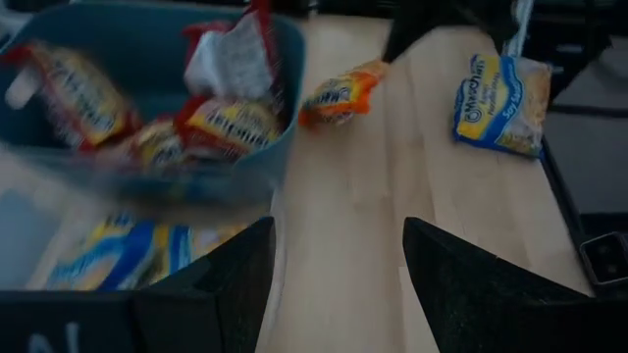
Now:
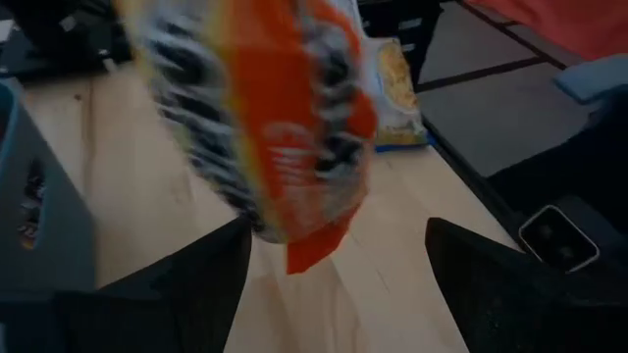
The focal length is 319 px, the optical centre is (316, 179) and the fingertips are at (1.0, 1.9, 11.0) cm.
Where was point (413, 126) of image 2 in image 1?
[532, 140]
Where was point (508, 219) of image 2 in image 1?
[578, 235]
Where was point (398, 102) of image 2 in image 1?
[529, 118]
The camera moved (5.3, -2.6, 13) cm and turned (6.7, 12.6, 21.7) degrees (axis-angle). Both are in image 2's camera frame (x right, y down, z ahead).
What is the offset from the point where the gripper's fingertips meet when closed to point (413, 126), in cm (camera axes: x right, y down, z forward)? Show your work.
Same point in image 1: (532, 140)
Lens distortion: small
Corrected for the turn = (532, 140) rotated by (-6.7, -12.6, -21.7) degrees = (422, 123)
Disparity in x = 422 - 413 = 9 px, too small to triangulate
Depth by eye ≈ 31.5 cm
Right of the camera = (x - centre x) × depth / focal length = (413 - 316) × 31.5 / 319 = 9.6 cm
Down from the camera = (y - centre y) × depth / focal length = (126 - 179) × 31.5 / 319 = -5.2 cm
From the fingertips = (right, down, depth) - fingertips = (9.6, -5.2, 31.5) - (1.0, 1.9, 11.0) = (8.6, -7.1, 20.5) cm
Is that point where the fingertips would close? no
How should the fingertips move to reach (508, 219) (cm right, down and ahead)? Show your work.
Same point in image 1: (578, 235)
Lens distortion: small
Corrected for the turn = (578, 235) rotated by (-6.7, -12.6, -21.7) degrees = (488, 186)
Disparity in y = 186 - 219 = -33 px
Pixels from centre = 186 - 179 = 7 px
Depth = (focal length × move down - pixels from centre × move ahead) / disparity = (319 × (-2.6) - 7 × 13) / (-33) = (-829.4 - 91) / (-33) = -920.4 / (-33) = 27.9 cm
Right of the camera ≈ 17.0 cm
Down from the camera ≈ 3.5 cm
From the fingertips = (right, down, depth) - fingertips = (17.0, 3.5, 27.9) - (1.0, 1.9, 11.0) = (16.0, 1.6, 16.9) cm
Is that point where the fingertips would close? no
